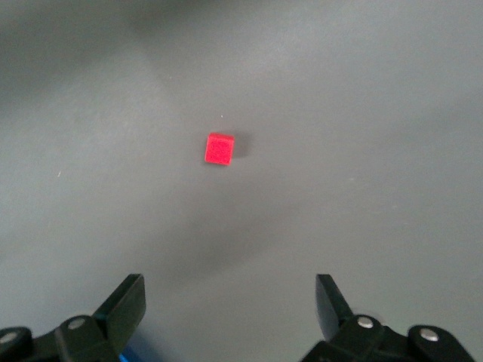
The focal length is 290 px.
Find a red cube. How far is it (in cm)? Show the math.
Position in the image: (220, 143)
Edge pixels: (217, 163), (222, 134)
Size in pixels = sqrt((222 - 217)^2 + (163 - 134)^2) = 29 px
Real size: about 4.1 cm
Depth = focal length * real size / size in pixels = 290 * 4.1 / 29 = 41.0 cm
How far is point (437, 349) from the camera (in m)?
0.088
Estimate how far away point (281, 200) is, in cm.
45.7
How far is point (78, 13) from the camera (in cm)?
38.2
